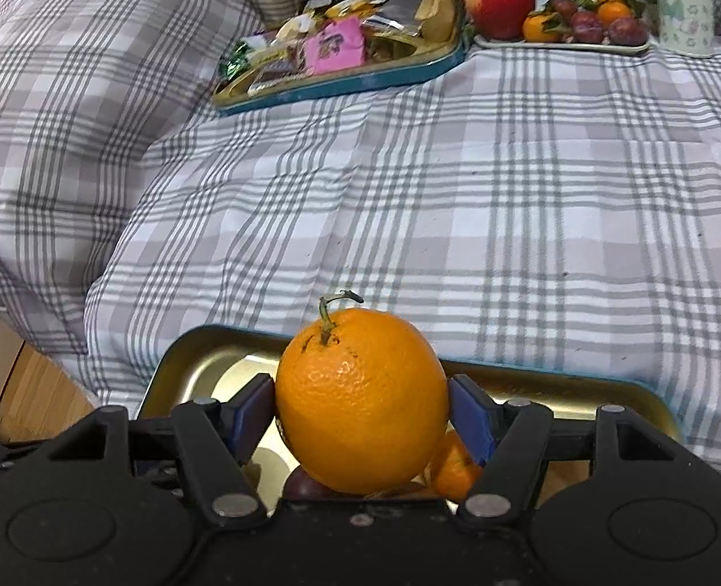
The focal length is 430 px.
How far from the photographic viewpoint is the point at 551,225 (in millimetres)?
250

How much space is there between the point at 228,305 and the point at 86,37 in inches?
16.10

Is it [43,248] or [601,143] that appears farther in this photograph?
[43,248]

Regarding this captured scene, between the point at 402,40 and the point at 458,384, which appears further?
the point at 402,40

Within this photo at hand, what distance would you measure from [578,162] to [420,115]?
0.493ft

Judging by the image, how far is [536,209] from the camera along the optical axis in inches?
10.20

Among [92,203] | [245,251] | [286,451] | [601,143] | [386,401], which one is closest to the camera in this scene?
[386,401]

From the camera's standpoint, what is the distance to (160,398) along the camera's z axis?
0.26 metres

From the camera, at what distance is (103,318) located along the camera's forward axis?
0.35 metres

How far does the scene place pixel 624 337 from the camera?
19.7 cm

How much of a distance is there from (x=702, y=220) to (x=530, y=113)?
16.6 cm

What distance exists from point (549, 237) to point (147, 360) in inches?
12.43

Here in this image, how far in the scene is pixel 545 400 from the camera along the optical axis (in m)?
0.21

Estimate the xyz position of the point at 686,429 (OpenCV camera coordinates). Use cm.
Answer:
(17.2, 7.4, 17.1)

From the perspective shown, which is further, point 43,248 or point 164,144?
point 164,144

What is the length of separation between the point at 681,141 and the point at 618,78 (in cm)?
9.6

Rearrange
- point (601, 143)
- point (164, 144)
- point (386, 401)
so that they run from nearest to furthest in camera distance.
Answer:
1. point (386, 401)
2. point (601, 143)
3. point (164, 144)

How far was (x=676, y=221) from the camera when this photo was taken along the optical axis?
0.710 feet

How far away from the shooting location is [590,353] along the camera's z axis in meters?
0.20

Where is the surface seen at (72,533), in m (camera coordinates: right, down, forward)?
(-0.041, 0.034, 0.043)

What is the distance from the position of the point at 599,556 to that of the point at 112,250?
0.54m

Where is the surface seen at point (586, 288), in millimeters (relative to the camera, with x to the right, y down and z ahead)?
(127, -2, 219)

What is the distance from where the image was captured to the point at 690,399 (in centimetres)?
16.9
